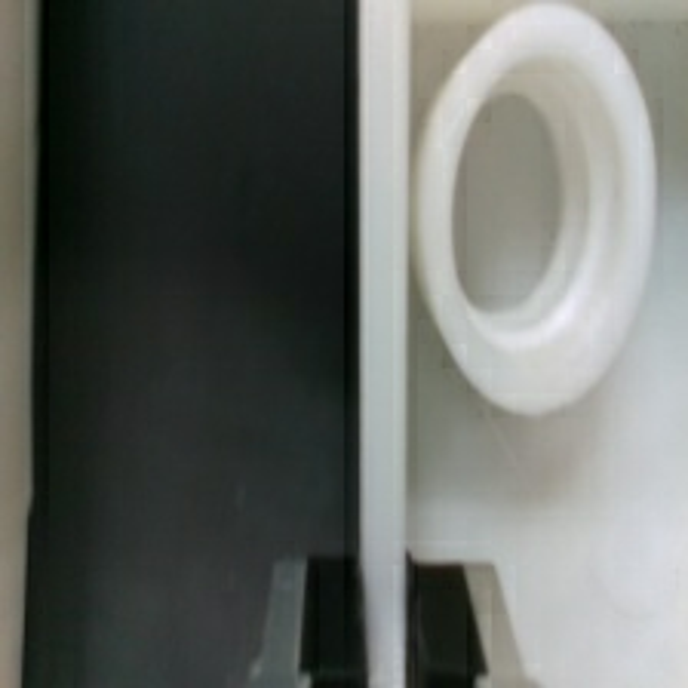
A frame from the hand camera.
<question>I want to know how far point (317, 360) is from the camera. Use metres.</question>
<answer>0.115 m</answer>
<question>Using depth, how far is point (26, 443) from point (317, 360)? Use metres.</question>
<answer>0.072 m</answer>
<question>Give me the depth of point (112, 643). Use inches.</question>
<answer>4.8 in</answer>
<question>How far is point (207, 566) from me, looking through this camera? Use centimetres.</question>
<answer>12.0 cm</answer>
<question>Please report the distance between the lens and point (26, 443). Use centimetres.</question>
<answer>11.8 cm</answer>
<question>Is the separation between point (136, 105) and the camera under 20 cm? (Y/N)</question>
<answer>Y</answer>
